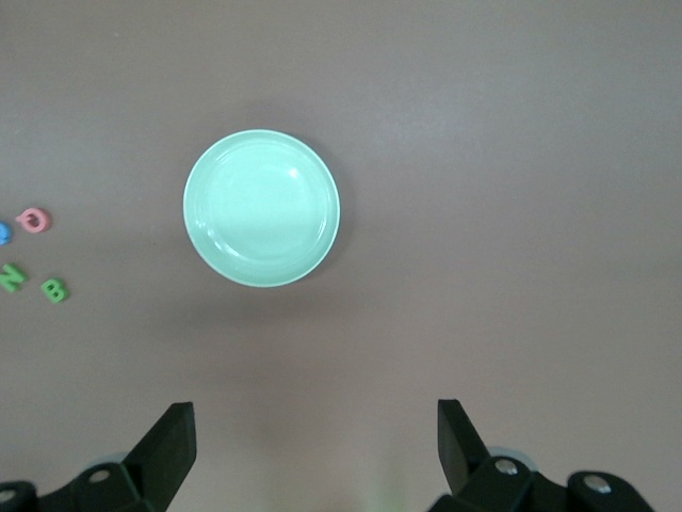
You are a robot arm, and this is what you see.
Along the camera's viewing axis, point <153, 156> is 533 mm out.
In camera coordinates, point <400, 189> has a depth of 536 mm.
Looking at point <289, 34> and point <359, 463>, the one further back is point <359, 463>.
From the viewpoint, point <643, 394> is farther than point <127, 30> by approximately 87 mm.
